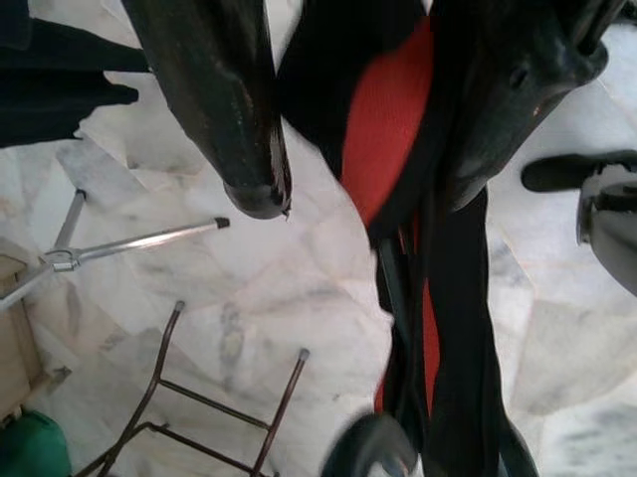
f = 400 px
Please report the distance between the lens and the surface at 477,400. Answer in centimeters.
Looks like 14.2 centimeters.
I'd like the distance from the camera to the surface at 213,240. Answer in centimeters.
Around 103.4 centimeters.
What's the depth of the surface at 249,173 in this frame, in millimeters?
Looks like 74 millimeters.
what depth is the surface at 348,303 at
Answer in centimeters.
Approximately 100.1 centimeters.
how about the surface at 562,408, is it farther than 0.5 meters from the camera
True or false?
True.
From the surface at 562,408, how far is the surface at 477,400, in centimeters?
102.3 centimeters
